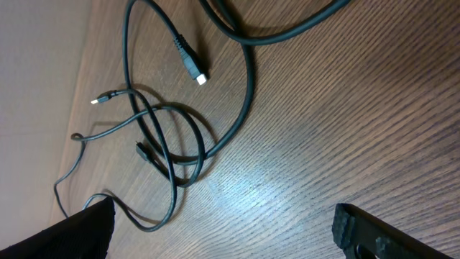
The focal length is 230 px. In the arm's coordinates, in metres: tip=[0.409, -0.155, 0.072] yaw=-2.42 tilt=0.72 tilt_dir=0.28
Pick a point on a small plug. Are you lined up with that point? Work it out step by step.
Small plug: pixel (194, 65)
Spot straight below the gripper: (304, 166)
Error right in the picture ~ -0.096 m
Error up in the picture ~ 0.073 m
Picture right, in the arm's axes = (cos(yaw), sin(yaw)) = (cos(-2.42), sin(-2.42)) = (-0.751, -0.661)
Picture up, in the arm's axes = (-sin(yaw), cos(yaw)) = (0.661, -0.751)
Move = error right * picture right + error up * picture up = -0.096 * (-0.751, -0.661) + 0.073 * (0.661, -0.751) = (0.120, 0.009) m
Target = tip + move = (0.409, -0.155) + (0.120, 0.009) = (0.529, -0.146) m
Distance to move = sqrt(0.120**2 + 0.009**2) = 0.120 m
Lined up (within 0.02 m)? 0.120 >= 0.02, so no
